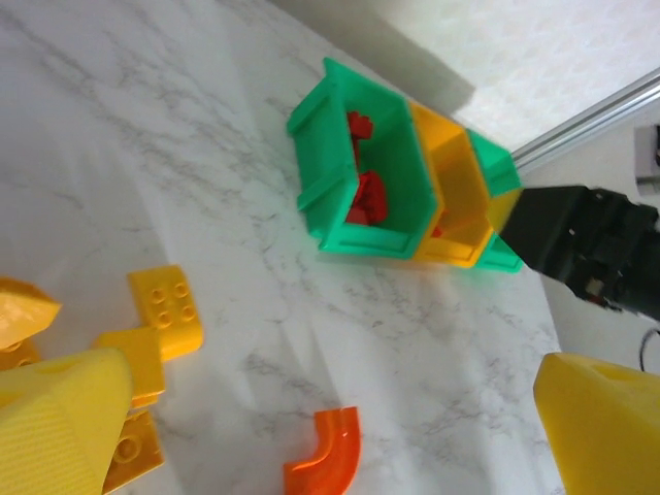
Query: How far into the scene is the orange arch seen at (326,454), counting from the camera in cm? No need to be exact. Return JSON.
Result: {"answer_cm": 30}
Query: i need the depth for the spot at pixel (310,41)
I need it in cm. No need to be exact. Return JSON.
Result: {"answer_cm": 53}
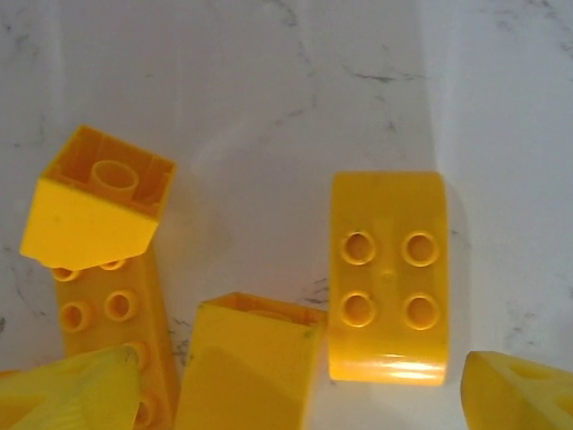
Query: How far into the scene is the spot at pixel (495,71), counting from the camera in cm? No need to be exact. Return JSON.
Result: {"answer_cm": 13}
Query: i need the depth for the four-stud brick seen at (389,276)
I need it in cm. No need to be exact. Return JSON.
Result: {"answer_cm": 12}
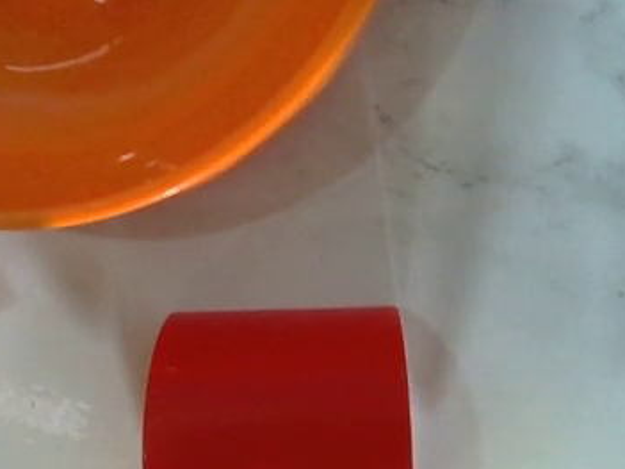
Query: How far into the scene is the spot at pixel (567,437), counting from the camera in cm? No need to be exact. Return JSON.
Result: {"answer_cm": 10}
Query: i need the depth for the spot at pixel (129,222)
I need it in cm. No need to be exact. Return JSON.
Result: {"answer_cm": 10}
